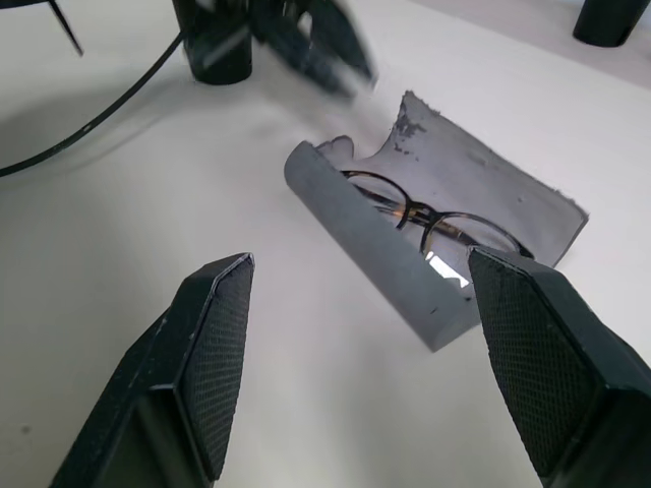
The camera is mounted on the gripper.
Are the camera and the spot at pixel x=259, y=34 separated by more than 42 cm? Answer yes or no.
no
How much distance separates the camera from the spot at pixel x=203, y=297? Use cm. Digits only.
7.2
Less than 30 cm between the lens and the spot at pixel x=373, y=345? Answer yes or no.
yes
depth check: the spot at pixel x=288, y=168 vs the spot at pixel x=511, y=331, which is farther
spot at pixel x=288, y=168
Depth-wise, the spot at pixel x=412, y=188 or the spot at pixel x=549, y=388: which comes first?
spot at pixel x=549, y=388
